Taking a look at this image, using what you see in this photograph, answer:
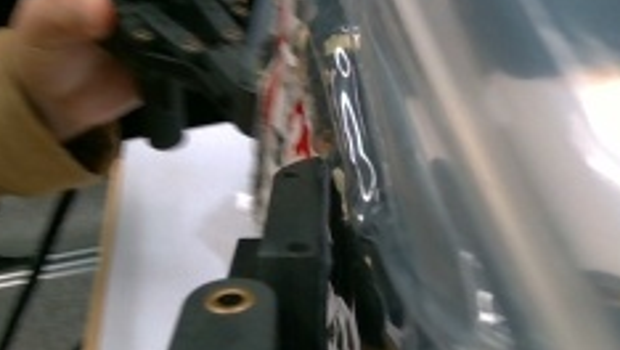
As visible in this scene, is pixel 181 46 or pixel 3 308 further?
pixel 3 308

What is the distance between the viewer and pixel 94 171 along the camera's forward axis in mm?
384

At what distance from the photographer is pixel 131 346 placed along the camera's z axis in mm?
370

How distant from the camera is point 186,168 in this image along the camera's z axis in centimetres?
53.1

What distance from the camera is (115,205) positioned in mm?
495

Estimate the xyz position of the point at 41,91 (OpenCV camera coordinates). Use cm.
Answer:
(-15.4, -4.8, 33.3)

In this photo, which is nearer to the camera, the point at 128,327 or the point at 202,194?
the point at 128,327

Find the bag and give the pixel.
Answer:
(565, 46)

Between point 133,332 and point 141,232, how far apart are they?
0.102m

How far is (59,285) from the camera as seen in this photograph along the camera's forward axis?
1395mm

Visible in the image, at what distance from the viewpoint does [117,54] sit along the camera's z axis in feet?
0.873

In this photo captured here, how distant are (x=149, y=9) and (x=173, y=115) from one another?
0.077 m

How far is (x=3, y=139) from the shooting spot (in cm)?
35.8

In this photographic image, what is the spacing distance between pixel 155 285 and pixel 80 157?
10.3 cm

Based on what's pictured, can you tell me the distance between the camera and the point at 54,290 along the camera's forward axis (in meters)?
1.381

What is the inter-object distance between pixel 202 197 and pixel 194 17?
246 millimetres

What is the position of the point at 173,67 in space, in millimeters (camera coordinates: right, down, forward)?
(-58, -46, 248)

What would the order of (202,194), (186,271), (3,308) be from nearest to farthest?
(186,271)
(202,194)
(3,308)
